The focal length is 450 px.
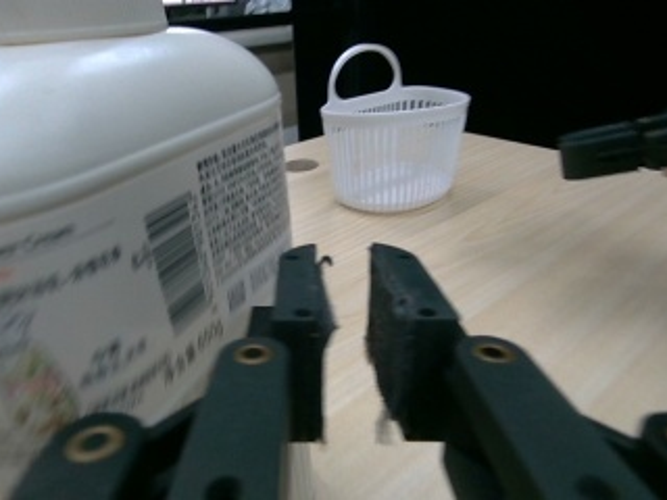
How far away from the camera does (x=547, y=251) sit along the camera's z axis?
1.228 ft

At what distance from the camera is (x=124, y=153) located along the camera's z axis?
0.082 meters

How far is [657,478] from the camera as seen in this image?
57 millimetres

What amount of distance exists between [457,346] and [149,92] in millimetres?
75

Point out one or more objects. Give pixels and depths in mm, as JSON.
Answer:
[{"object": "bottle", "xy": [63, 209], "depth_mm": 73}]

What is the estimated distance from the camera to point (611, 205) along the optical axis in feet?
1.454

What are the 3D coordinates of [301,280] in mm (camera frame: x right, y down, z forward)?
(-7, 6, 90)

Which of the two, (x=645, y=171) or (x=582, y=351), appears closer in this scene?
(x=582, y=351)

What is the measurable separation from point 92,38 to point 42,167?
1.39 inches

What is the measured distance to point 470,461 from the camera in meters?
0.072

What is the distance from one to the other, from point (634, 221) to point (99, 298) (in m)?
0.455

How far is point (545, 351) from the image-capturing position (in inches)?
10.78

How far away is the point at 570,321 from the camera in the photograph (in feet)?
0.971

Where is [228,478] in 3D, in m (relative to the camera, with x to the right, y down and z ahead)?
(-0.011, 0.024, 0.047)

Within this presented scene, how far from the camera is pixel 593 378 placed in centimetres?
25.4

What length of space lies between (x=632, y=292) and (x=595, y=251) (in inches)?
2.25

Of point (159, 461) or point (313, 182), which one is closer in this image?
point (159, 461)

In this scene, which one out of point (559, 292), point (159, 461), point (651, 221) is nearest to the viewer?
point (159, 461)
